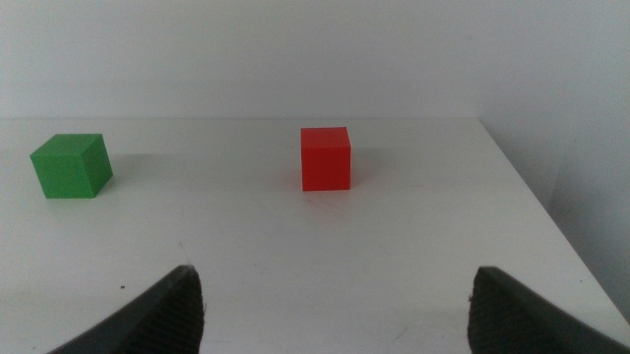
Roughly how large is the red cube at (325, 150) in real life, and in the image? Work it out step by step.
Real size ≈ 6.5 cm
Edges: (325, 128), (327, 190)
Size in the image = √((327 − 325)² + (190 − 128)²) = 62 px
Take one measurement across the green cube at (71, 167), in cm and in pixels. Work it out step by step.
Real size ≈ 6.8 cm
Edges: (71, 134), (71, 198)
Size in the image = 198 − 134 = 64 px
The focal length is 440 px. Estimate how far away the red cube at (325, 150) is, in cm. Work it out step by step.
Depth = focal length × real size ÷ size in the image = 440 × 6.5 ÷ 62 = 46.1 cm
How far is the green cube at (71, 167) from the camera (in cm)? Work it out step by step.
Depth = focal length × real size ÷ size in the image = 440 × 6.8 ÷ 64 = 46.8 cm
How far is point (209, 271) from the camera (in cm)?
36.3
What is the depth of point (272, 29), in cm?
59.1
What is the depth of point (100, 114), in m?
0.665
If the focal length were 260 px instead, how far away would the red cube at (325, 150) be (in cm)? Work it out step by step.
Depth = focal length × real size ÷ size in the image = 260 × 6.5 ÷ 62 = 27.3 cm
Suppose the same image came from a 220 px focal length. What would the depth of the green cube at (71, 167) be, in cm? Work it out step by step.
Depth = focal length × real size ÷ size in the image = 220 × 6.8 ÷ 64 = 23.4 cm
